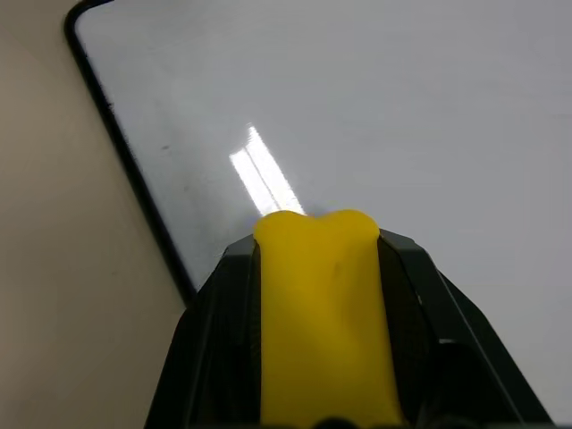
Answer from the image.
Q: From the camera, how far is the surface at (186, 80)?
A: approximately 12.1 cm
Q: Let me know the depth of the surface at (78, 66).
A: approximately 12.1 cm
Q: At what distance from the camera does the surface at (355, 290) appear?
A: approximately 8.1 cm
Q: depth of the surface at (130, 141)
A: approximately 11.3 cm
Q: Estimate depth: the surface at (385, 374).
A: approximately 7.2 cm
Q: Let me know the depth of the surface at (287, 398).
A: approximately 7.0 cm
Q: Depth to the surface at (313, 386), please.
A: approximately 7.1 cm
